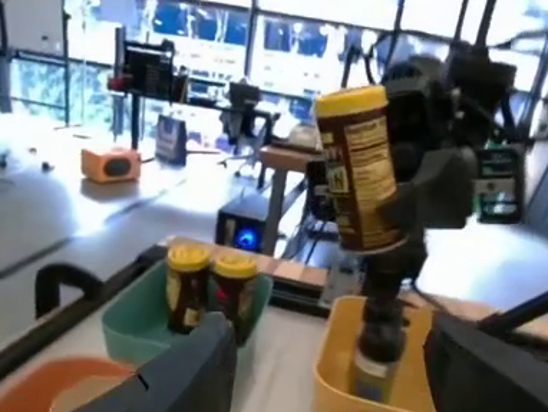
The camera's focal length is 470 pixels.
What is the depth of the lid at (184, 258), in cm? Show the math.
Actual span ~ 4.7 cm
Edges: (168, 258), (208, 258)
Span in pixels = 208 - 168 = 40 px
Distance = focal length * actual span / span in pixels = 470 * 4.7 / 40 = 55.2 cm
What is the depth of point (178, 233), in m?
3.233
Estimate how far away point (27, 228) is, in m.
2.948
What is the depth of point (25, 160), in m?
4.109
